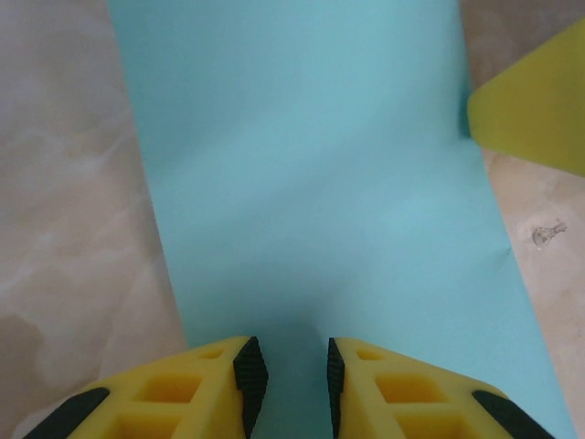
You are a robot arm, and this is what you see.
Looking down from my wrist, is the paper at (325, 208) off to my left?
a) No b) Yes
a)
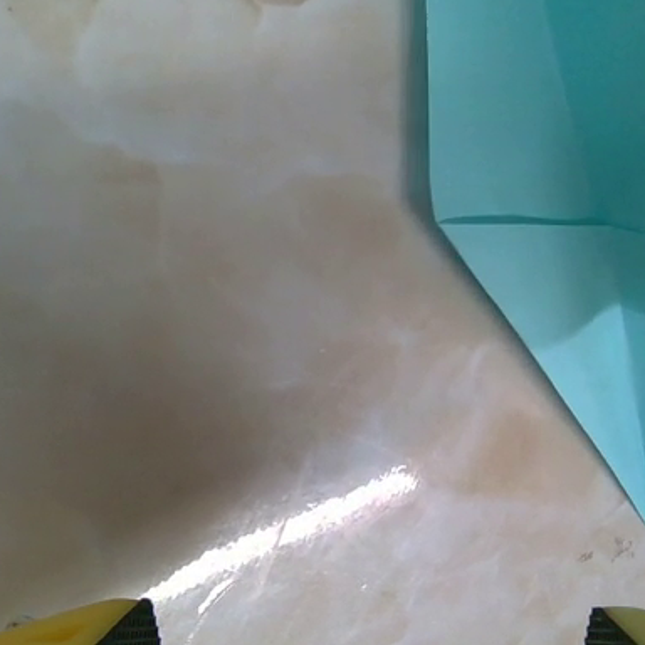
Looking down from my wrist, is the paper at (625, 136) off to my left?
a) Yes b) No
b)
